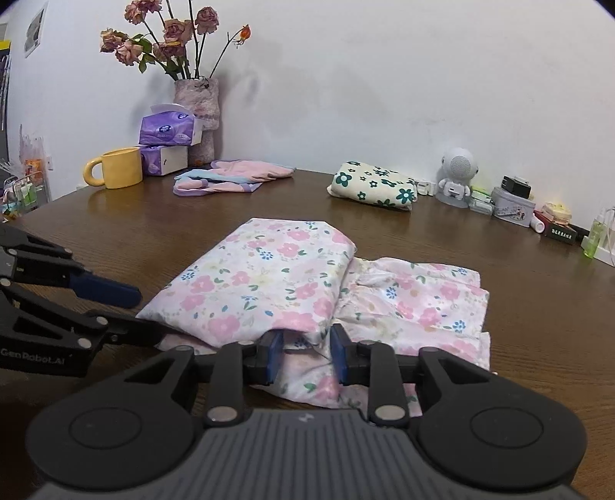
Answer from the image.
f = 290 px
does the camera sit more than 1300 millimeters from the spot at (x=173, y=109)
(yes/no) no
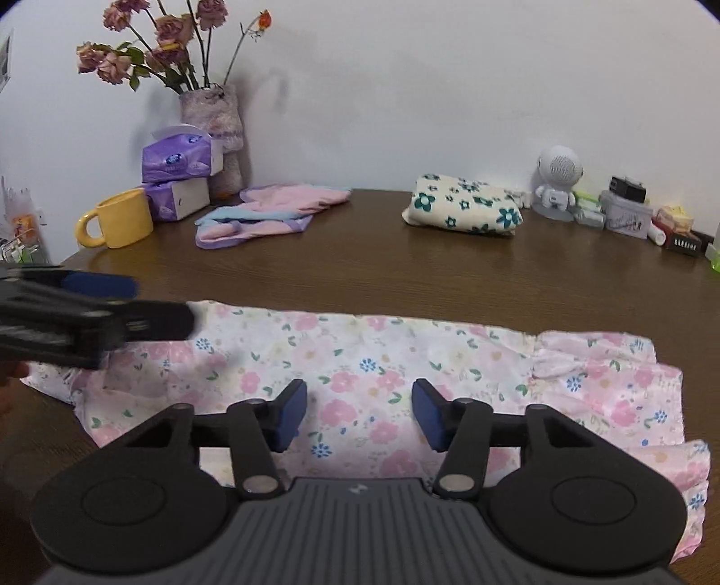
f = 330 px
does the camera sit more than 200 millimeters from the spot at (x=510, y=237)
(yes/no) yes
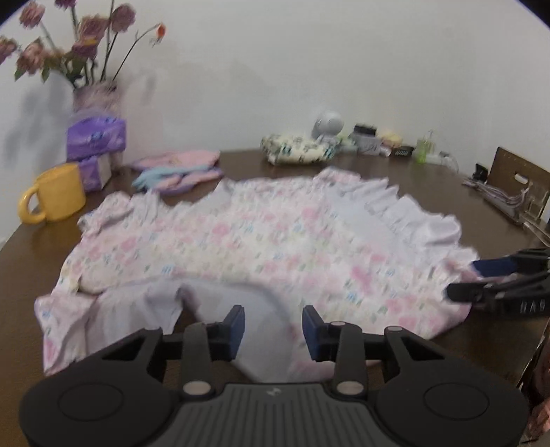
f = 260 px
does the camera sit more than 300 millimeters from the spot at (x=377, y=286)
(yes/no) no
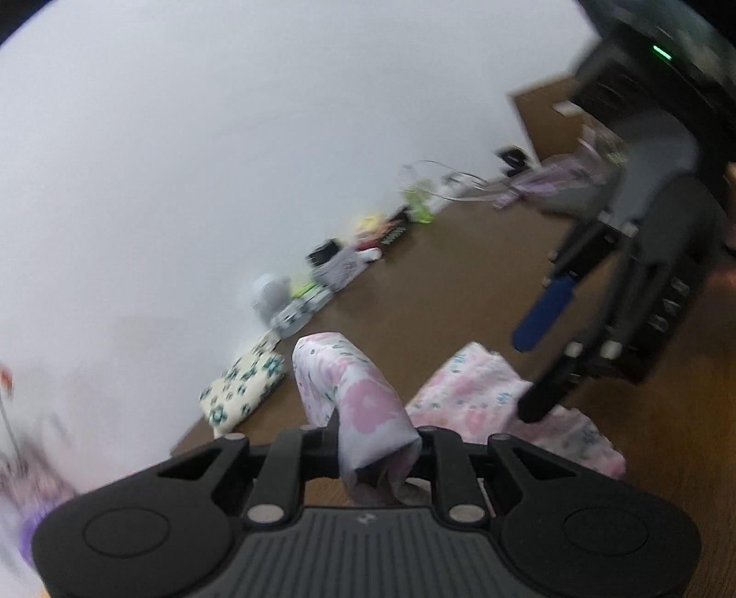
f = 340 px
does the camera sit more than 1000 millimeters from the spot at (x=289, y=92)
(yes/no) no
